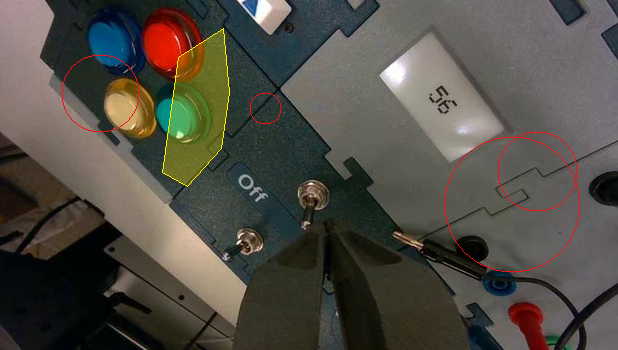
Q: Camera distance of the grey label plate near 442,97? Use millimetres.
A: around 133 mm
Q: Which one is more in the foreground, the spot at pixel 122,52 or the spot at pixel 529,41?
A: the spot at pixel 529,41
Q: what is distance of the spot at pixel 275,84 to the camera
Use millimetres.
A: around 150 mm
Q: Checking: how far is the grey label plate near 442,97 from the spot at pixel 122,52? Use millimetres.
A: around 154 mm
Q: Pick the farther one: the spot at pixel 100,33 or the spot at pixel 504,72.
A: the spot at pixel 100,33
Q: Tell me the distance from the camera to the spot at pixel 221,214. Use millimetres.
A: around 192 mm
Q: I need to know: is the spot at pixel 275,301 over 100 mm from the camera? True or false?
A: false
